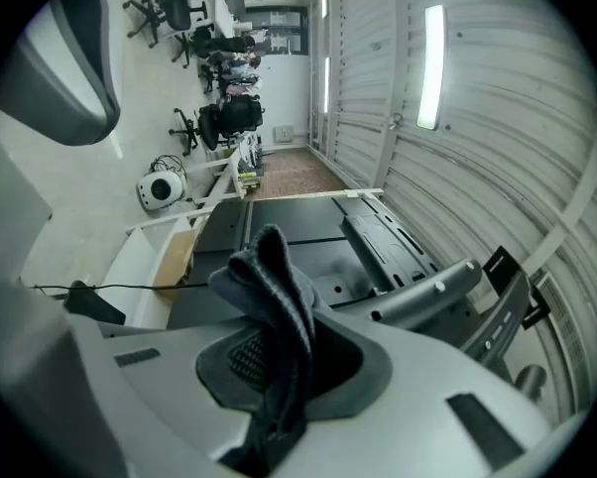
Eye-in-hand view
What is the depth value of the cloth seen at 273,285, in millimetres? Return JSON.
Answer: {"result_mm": 75}
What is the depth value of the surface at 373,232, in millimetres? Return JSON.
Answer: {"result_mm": 278}
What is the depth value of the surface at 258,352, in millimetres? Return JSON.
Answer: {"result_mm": 72}
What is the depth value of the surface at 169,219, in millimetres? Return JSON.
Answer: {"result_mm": 832}
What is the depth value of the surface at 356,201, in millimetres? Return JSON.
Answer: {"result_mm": 570}
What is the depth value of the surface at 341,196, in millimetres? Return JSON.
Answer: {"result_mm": 590}
